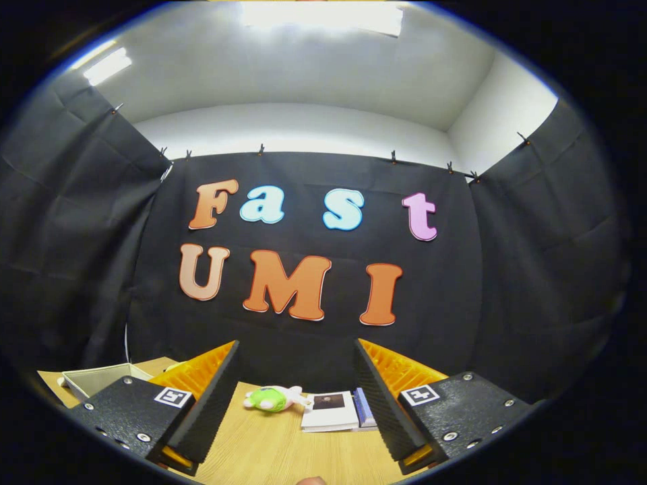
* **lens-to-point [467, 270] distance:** 92.5 centimetres
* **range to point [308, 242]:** 99.1 centimetres
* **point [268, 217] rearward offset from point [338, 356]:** 25.9 centimetres
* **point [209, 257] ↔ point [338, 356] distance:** 79.9 centimetres
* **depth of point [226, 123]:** 192.9 centimetres
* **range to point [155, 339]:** 79.8 centimetres
